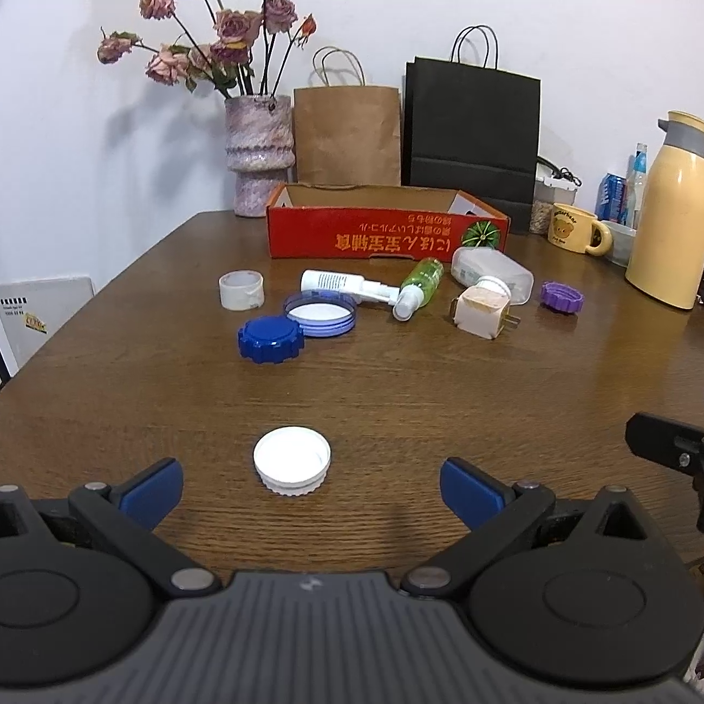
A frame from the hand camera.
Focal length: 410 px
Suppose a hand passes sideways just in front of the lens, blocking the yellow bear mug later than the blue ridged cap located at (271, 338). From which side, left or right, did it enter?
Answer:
Left
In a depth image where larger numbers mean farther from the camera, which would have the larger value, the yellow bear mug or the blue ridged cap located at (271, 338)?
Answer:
The yellow bear mug
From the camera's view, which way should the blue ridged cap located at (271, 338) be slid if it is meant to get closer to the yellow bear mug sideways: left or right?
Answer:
Right
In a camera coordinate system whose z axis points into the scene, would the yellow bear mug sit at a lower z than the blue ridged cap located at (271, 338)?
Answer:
No
